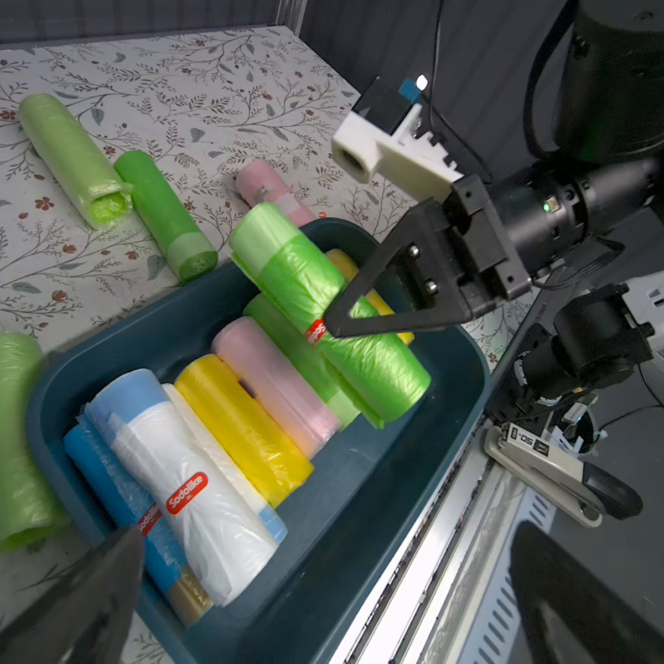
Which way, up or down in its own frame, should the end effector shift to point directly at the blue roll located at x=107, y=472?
down
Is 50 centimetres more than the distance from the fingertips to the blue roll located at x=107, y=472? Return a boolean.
true
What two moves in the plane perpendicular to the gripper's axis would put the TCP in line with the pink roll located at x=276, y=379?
4.0 centimetres left, 8.9 centimetres down
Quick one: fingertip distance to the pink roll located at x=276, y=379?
22.4 centimetres
